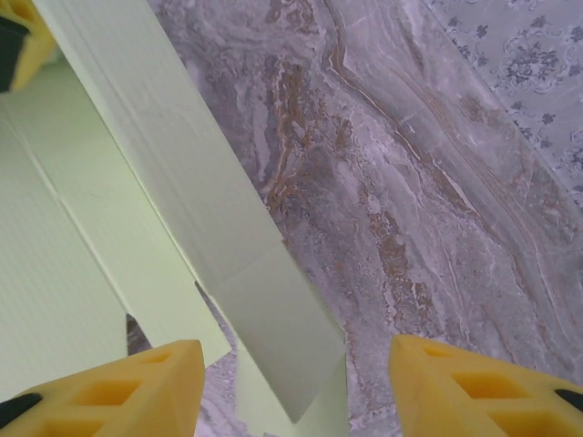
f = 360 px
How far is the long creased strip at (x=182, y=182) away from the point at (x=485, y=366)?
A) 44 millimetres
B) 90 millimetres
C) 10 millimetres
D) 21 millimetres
B)
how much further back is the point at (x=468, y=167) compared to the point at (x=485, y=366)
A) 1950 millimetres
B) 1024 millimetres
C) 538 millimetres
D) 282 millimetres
D)
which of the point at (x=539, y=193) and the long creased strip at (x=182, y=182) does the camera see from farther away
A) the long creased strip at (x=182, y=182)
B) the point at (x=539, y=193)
B)
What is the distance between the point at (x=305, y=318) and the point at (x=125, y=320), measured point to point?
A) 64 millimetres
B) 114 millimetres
B)
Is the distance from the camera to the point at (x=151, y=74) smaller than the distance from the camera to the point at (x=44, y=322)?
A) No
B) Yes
B)
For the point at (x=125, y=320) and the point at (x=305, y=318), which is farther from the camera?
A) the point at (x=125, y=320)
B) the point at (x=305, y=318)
A)
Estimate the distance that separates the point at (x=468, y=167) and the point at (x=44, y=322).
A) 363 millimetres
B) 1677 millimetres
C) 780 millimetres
A)
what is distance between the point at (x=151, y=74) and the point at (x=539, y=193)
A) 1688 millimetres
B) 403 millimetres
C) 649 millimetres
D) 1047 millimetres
B)
